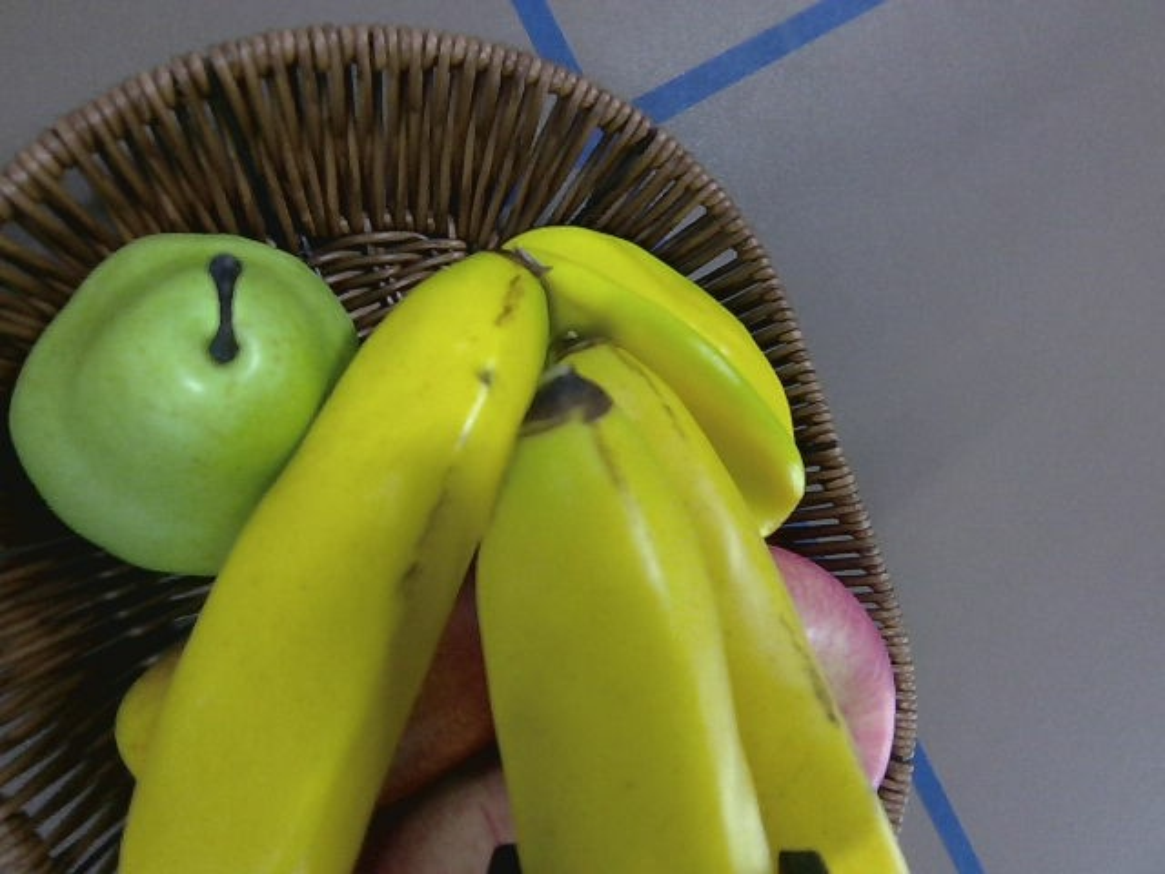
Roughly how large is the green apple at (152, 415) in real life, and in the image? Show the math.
Real span ≈ 7.1 cm
Opposite edges: (78, 534), (261, 245)
Apparent span = √((261 − 78)² + (534 − 245)²) = 342 px
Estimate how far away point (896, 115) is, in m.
0.298
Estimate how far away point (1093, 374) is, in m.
0.338
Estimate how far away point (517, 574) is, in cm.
13.9
